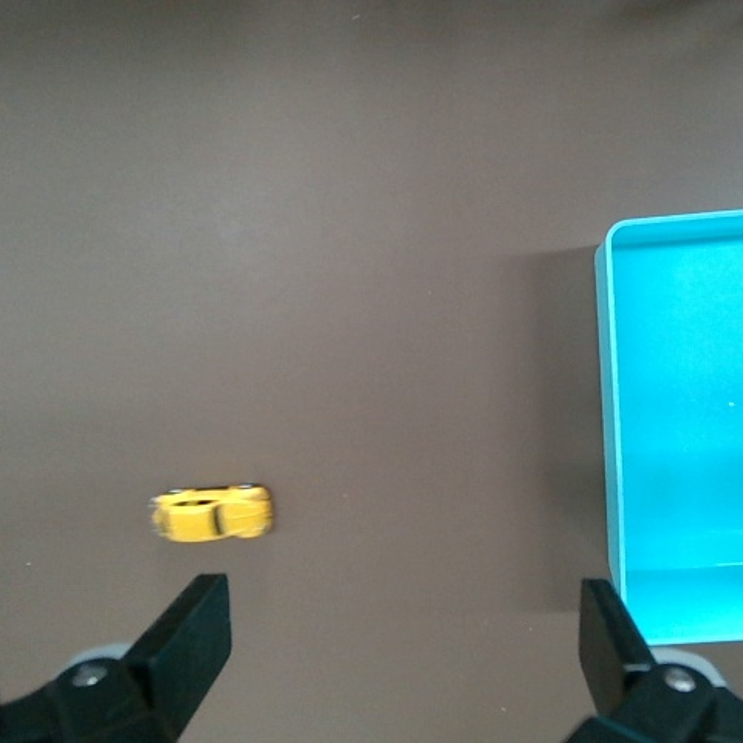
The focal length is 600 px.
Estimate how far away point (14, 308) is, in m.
0.556
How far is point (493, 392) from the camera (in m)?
0.537
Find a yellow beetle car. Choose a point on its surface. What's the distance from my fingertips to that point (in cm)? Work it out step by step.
Where the fingertips would meet: at (410, 592), depth ≈ 16.4 cm
Yellow beetle car: at (186, 514), depth ≈ 53.8 cm
Forward = object depth - fingertip depth = 53.8 - 16.4 = 37.4 cm
Right of the fingertips ≈ -22.7 cm
Down from the fingertips ≈ 6.7 cm
Distance = √(forward² + right² + down²) = √(37.4² + (-22.7)² + 6.7²) = 44.3 cm
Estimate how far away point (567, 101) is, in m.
0.499
